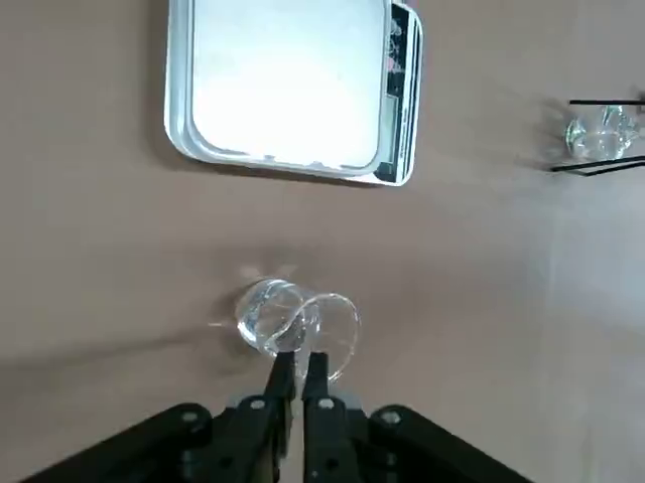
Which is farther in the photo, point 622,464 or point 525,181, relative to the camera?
point 622,464

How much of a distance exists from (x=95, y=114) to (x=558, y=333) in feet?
2.060

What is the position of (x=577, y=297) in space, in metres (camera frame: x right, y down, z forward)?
(0.393, 0.078, 0.601)

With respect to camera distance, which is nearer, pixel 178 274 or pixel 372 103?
pixel 178 274

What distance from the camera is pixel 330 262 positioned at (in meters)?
0.319

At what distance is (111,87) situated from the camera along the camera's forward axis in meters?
0.219

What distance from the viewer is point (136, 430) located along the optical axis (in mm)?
98

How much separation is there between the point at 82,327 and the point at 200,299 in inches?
2.70

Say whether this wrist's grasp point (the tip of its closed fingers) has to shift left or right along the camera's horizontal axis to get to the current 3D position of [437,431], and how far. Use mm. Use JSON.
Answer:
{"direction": "right", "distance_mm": 37}

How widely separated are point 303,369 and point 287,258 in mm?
83

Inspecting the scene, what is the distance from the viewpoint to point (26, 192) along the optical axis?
0.662ft

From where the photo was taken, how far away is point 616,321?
2.311ft

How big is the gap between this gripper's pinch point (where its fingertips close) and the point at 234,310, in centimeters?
13.1

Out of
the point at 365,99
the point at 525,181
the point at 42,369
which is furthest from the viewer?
the point at 525,181

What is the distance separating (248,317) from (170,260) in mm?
63

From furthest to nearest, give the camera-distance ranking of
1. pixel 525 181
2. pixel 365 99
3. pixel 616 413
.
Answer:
1. pixel 616 413
2. pixel 525 181
3. pixel 365 99

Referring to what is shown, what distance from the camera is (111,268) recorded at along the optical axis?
0.748ft

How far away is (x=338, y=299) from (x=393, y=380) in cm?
12.8

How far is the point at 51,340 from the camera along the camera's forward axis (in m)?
0.215

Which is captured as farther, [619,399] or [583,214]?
[619,399]

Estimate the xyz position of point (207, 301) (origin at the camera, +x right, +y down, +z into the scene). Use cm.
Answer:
(-7.9, 3.7, 26.3)

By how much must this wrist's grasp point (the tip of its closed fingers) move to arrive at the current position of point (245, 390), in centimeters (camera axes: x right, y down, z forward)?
(-5.0, 5.5, 13.1)

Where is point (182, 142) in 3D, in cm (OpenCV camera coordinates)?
(-8.0, -5.9, 22.0)

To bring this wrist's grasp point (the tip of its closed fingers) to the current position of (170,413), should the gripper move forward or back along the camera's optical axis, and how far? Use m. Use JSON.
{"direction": "back", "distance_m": 0.053}

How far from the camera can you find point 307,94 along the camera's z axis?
0.830ft

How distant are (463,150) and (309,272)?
218mm

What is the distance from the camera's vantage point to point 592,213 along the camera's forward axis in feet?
1.970
